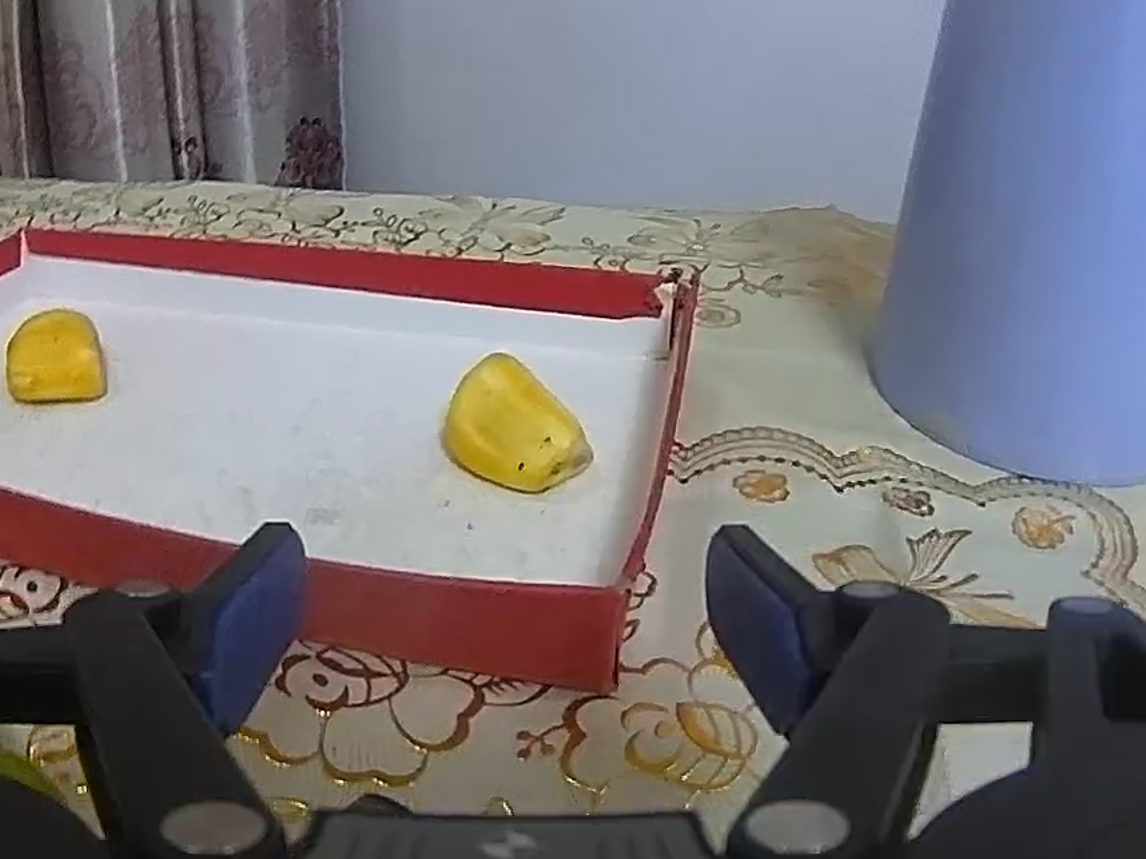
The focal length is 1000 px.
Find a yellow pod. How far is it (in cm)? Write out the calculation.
Pixel: (509, 433)
Edges: (460, 383), (559, 483)
Span in pixels = √((559 − 460)² + (483 − 383)²) = 141 px
Real span ≈ 4.5 cm
Distance = focal length × real span ÷ span in pixels = 1000 × 4.5 ÷ 141 = 31.9 cm
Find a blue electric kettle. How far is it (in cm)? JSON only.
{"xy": [1073, 301], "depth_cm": 30.3}
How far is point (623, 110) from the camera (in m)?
1.134
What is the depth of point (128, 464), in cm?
32.1
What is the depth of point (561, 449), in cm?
30.6
